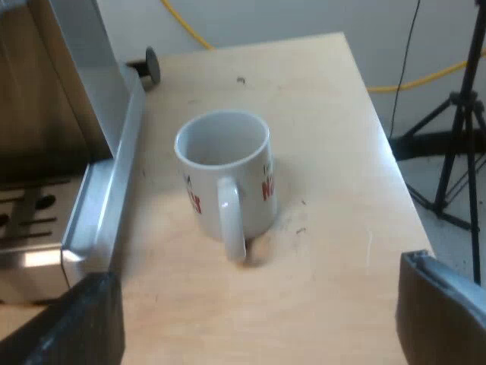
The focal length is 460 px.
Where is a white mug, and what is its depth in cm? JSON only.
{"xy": [225, 175], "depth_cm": 36.4}
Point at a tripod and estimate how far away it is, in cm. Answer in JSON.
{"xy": [459, 144], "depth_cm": 120.4}
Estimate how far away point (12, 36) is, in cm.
36.9
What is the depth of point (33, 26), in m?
0.37
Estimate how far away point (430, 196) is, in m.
1.46
